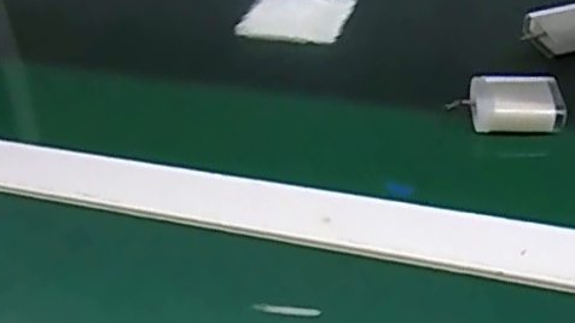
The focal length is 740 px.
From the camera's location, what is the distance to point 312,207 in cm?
39.8

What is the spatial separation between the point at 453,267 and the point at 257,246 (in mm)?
100

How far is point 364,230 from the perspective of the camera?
38.5cm

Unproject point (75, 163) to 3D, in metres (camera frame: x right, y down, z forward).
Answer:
(-0.130, 0.001, 0.454)

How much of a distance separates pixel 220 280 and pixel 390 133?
0.478 feet

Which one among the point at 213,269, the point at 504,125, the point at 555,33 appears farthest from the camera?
the point at 555,33

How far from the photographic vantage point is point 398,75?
0.838m

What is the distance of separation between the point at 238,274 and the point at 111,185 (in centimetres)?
11.7

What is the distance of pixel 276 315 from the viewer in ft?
1.144

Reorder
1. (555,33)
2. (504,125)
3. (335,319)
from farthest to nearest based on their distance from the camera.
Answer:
(555,33)
(504,125)
(335,319)

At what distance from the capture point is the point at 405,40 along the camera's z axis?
81.9 centimetres

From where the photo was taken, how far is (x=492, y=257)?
362 millimetres

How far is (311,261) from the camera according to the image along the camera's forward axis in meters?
0.370

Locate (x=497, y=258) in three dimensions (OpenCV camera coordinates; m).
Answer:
(0.103, 0.048, 0.362)

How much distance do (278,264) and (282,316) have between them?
32mm

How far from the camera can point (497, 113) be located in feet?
1.449

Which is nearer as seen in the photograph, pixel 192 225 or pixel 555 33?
pixel 192 225

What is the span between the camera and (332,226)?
0.389 meters

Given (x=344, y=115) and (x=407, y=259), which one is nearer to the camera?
(x=407, y=259)

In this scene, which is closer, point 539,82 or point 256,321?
point 256,321

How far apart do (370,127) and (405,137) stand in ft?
0.073

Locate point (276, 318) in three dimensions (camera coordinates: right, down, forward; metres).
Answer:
(-0.005, 0.074, 0.348)

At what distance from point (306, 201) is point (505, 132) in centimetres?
13.5
